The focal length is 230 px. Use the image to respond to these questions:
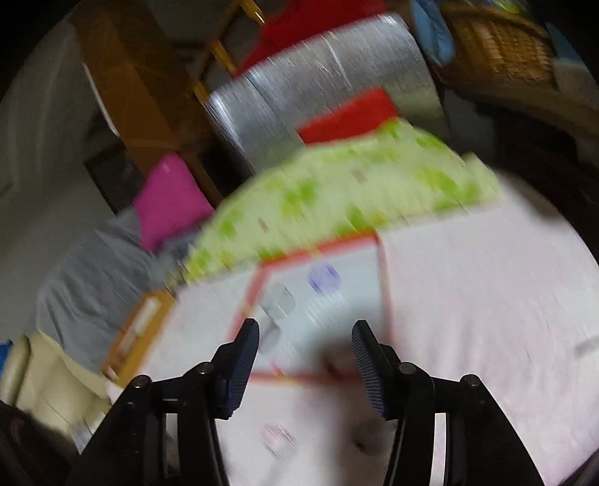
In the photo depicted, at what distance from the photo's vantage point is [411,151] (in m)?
0.461

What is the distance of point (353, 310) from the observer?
1.108 feet

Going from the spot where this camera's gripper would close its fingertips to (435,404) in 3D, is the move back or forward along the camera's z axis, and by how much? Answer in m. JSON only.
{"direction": "back", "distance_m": 0.068}

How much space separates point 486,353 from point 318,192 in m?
0.444

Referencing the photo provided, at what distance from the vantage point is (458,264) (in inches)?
12.11

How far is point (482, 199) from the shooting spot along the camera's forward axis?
345 millimetres

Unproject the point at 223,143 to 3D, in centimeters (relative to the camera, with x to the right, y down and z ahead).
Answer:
(-40.9, -61.6, 100.9)

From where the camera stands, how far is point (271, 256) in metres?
0.553

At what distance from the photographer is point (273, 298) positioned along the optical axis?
1.466ft

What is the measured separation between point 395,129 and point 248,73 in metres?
0.684

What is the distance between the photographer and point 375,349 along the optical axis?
3.53 inches

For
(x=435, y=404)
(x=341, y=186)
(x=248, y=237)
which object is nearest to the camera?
(x=435, y=404)

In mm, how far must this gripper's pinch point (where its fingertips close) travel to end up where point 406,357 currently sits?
190

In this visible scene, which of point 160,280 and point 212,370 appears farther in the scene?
point 160,280

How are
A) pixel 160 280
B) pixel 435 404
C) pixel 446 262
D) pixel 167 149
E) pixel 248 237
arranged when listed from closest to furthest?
1. pixel 435 404
2. pixel 446 262
3. pixel 248 237
4. pixel 160 280
5. pixel 167 149

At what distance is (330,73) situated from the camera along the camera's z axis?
26.69 inches

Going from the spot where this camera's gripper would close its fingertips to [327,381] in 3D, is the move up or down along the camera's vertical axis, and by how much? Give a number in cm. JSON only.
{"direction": "down", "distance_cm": 11.7}

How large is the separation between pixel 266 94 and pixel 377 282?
36.54 inches

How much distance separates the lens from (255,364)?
344 mm

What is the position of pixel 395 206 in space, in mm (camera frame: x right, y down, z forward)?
(181, -114, 418)

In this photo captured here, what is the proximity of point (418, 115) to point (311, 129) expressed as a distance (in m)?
0.452

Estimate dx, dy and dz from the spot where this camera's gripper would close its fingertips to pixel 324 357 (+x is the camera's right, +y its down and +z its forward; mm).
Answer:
(28, 93, 171)

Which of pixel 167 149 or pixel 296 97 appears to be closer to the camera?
pixel 296 97

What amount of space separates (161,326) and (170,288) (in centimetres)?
16.4

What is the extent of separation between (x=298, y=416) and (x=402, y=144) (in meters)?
0.613

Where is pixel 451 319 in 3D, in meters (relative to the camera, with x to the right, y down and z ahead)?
(0.195, 0.073, 0.253)

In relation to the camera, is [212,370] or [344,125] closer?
[212,370]
